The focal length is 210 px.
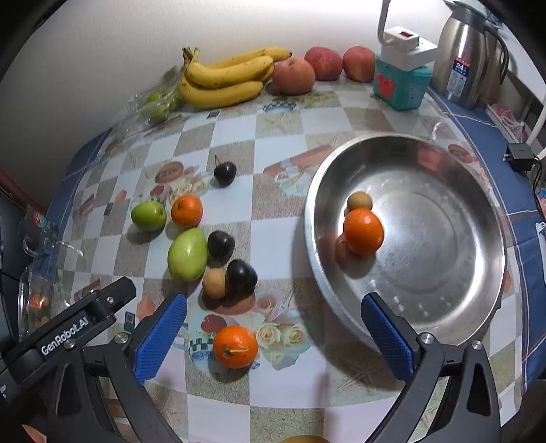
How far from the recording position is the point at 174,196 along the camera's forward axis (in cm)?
25.2

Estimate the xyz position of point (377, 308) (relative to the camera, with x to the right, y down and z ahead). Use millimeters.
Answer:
(52, 36, 89)

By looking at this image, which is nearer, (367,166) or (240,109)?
(367,166)

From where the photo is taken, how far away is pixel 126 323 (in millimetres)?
192

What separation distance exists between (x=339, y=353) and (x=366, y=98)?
0.37 meters

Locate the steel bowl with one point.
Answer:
[485,218]

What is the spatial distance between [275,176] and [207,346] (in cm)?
19.4

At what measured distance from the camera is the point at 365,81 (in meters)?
0.29

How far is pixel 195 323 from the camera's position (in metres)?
0.18

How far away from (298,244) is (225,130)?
8.30 inches

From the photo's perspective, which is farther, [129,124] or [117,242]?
[129,124]

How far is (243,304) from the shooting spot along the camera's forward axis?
184mm

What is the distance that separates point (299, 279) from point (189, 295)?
0.11m

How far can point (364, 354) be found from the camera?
147 millimetres

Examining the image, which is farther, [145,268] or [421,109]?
[421,109]

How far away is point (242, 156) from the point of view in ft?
0.84

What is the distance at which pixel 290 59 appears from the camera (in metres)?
0.26

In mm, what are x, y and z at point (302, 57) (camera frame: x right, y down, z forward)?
(62, -364, 313)
